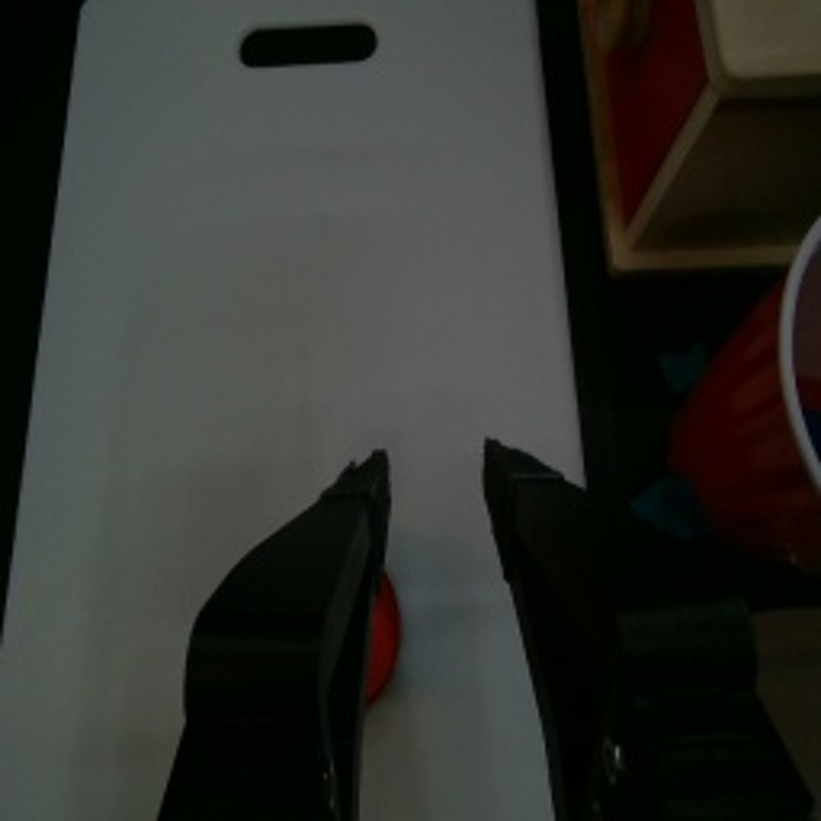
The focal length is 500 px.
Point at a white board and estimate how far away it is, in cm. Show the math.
Location: (290, 290)
Edge pixels: (33, 410), (575, 410)
Apparent size = 575 - 33 = 542 px
True size: about 24.7 cm
Depth = focal length * true size / apparent size = 500 * 24.7 / 542 = 22.8 cm
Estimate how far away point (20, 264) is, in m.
0.240
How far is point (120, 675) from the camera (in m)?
0.206
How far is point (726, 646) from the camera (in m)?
0.071
